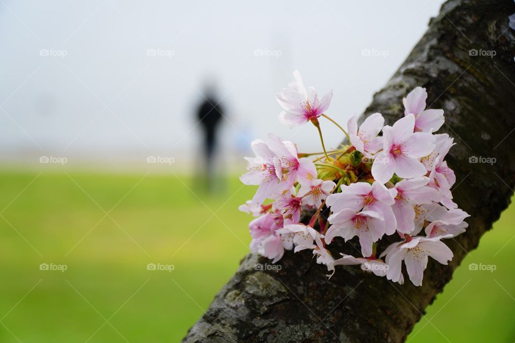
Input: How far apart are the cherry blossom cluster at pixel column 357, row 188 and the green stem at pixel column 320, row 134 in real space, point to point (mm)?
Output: Approximately 47 mm.
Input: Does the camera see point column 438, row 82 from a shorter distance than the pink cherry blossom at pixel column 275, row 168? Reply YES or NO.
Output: NO.
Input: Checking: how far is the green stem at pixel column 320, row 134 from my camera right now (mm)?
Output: Approximately 326 mm.
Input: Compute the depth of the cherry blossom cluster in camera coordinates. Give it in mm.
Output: Approximately 291 mm.
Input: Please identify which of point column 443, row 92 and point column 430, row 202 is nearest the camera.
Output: Point column 430, row 202.
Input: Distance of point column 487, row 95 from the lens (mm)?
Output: Approximately 366 mm.
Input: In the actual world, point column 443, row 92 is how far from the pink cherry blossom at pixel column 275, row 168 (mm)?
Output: Approximately 128 mm.
